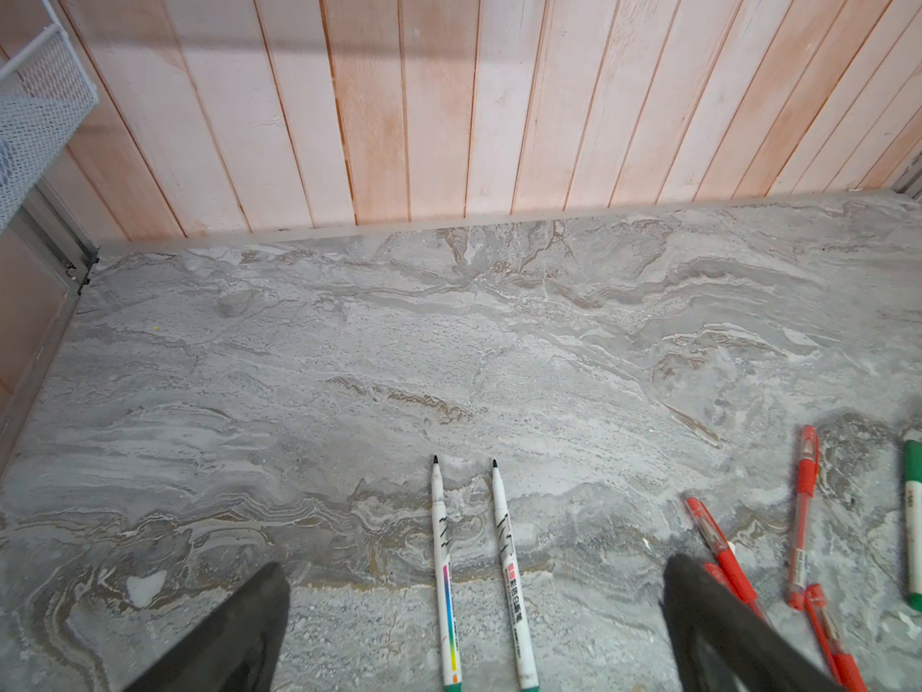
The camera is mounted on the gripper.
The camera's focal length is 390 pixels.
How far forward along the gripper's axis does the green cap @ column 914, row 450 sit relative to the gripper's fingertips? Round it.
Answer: About 19cm.
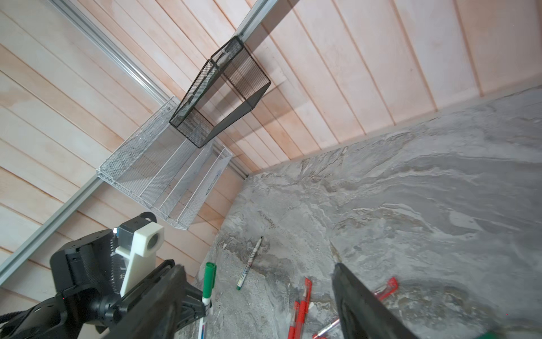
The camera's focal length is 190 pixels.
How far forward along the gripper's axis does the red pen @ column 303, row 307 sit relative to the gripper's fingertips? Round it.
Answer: About 13cm.
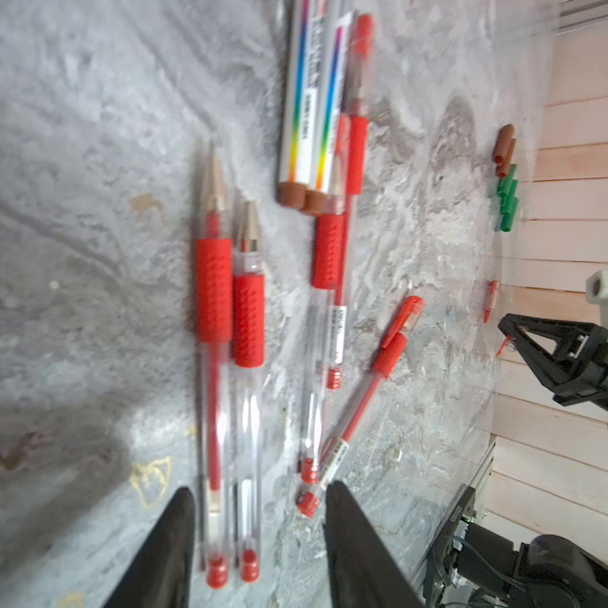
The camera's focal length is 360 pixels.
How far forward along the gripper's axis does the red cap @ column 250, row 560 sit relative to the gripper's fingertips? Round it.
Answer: About 2cm.
